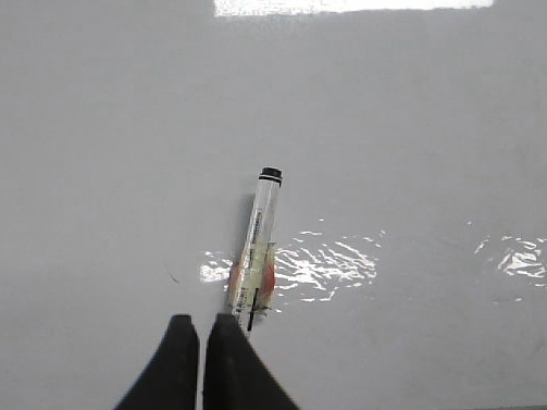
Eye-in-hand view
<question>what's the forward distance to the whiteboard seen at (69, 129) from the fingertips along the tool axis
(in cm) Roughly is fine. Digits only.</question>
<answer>27</answer>
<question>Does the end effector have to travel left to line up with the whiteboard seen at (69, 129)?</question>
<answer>yep</answer>
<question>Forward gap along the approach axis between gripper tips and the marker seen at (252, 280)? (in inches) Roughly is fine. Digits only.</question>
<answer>8</answer>
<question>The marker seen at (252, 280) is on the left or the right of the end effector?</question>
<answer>right</answer>
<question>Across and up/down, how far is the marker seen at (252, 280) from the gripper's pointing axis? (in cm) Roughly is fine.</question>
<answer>3 right; 10 down</answer>
